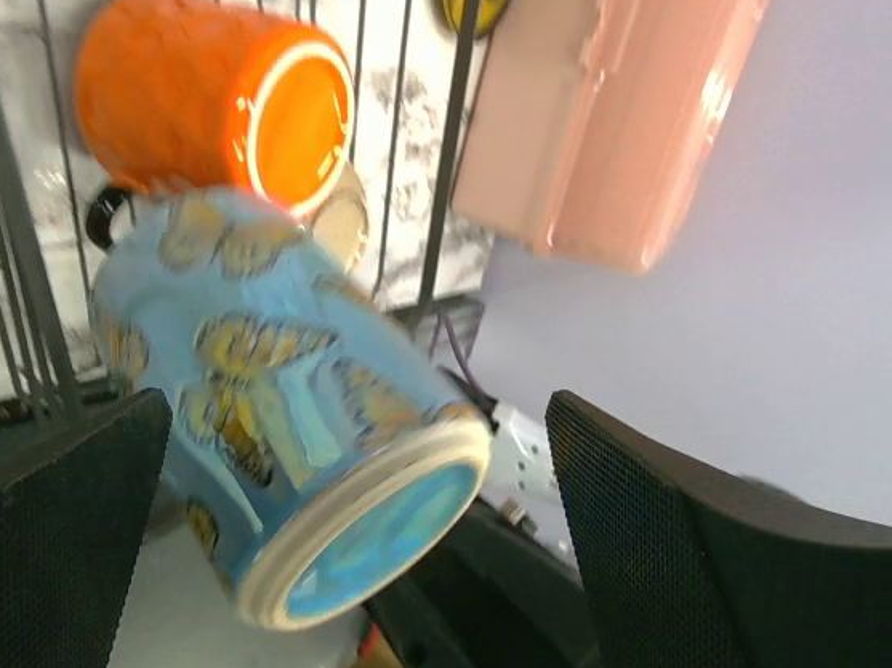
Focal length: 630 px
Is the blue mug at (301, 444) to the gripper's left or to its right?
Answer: For the blue mug at (301, 444), it's left.
